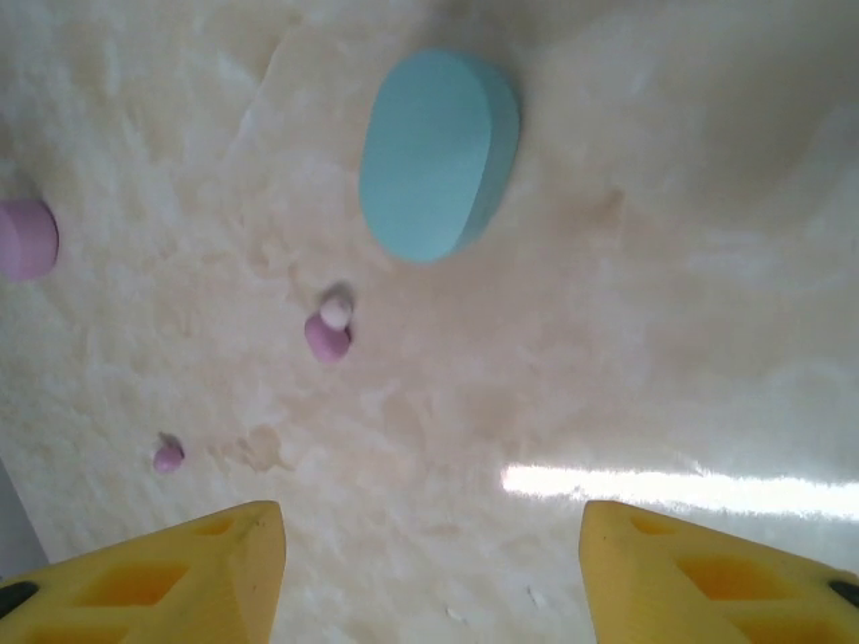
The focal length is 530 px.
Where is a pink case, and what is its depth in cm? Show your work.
Position in the image: (24, 239)
Opposite edges: (29, 199), (29, 279)
Apparent span = 279 - 199 = 80 px
Actual span: about 5.3 cm
Depth = focal length * actual span / apparent span = 530 * 5.3 / 80 = 35.1 cm
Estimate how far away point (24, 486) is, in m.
0.581
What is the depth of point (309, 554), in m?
0.294
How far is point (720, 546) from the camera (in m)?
0.072
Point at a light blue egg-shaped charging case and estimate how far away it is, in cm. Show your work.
Position in the image: (436, 150)
Opposite edges: (412, 261), (464, 54)
Apparent span = sqrt((464 - 412)^2 + (261 - 54)^2) = 213 px
Actual span: about 5.8 cm
Depth = focal length * actual span / apparent span = 530 * 5.8 / 213 = 14.4 cm
